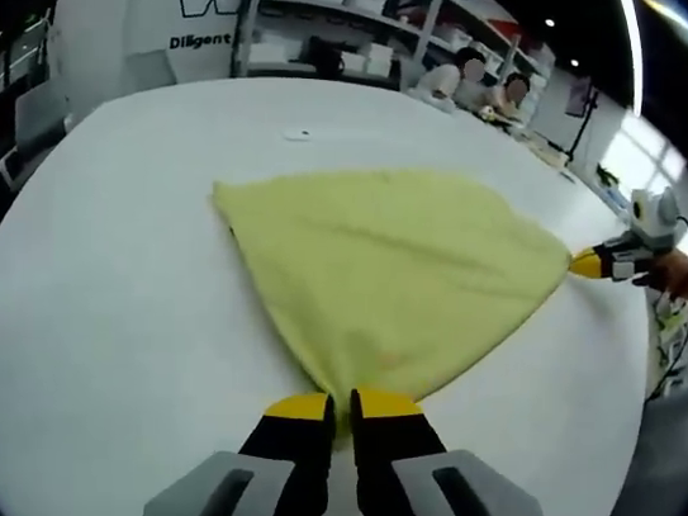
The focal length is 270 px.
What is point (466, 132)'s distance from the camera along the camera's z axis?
70.6cm

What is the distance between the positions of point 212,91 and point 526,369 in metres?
0.774

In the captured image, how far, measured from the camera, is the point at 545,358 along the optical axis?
0.165m

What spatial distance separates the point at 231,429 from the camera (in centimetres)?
10.0

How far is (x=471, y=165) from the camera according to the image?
45.0cm

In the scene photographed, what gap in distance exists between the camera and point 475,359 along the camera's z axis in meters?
0.151

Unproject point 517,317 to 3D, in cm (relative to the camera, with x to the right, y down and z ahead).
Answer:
(14.3, 4.7, 18.4)

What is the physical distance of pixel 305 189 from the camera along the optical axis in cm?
24.2

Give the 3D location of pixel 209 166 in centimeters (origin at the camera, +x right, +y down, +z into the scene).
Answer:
(-14.4, -10.0, 25.3)

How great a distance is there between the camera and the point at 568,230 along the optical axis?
1.278ft

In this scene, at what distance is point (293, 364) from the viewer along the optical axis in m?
0.131

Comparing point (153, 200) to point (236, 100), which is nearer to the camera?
point (153, 200)

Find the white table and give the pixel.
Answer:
[110, 297]

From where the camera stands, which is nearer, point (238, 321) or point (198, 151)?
point (238, 321)

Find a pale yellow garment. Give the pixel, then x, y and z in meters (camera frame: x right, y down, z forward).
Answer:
(388, 265), at (0.031, 0.005, 0.189)

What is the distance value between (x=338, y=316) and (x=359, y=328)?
0.53 inches

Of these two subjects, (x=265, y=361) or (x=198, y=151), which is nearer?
(x=265, y=361)

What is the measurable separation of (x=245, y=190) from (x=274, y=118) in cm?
24.4

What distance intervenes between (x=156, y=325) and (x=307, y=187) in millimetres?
176
